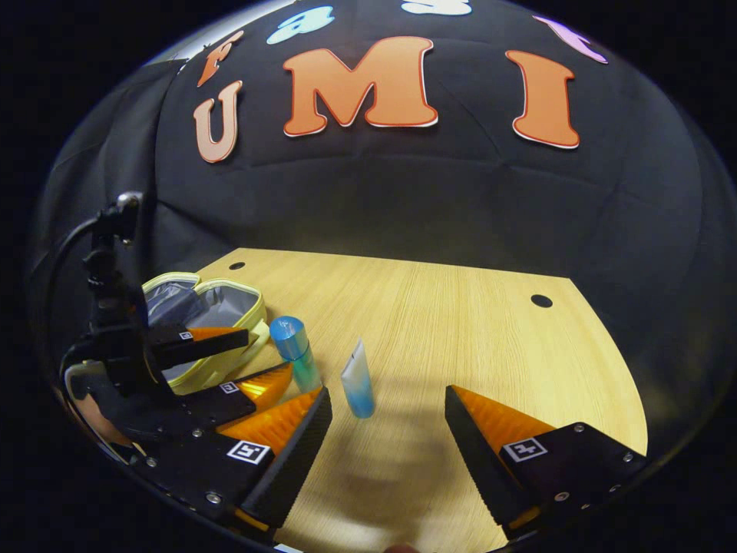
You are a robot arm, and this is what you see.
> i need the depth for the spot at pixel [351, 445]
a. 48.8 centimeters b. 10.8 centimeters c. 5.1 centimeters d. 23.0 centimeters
d
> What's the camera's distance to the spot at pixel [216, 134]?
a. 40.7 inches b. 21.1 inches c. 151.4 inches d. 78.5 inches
b
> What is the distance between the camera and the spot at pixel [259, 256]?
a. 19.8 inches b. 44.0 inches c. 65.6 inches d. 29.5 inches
d
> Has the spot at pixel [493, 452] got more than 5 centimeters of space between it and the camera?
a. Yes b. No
a
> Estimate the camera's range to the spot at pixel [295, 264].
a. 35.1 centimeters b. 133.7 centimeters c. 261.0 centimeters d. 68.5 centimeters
d
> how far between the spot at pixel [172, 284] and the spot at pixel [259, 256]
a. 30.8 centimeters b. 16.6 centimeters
a
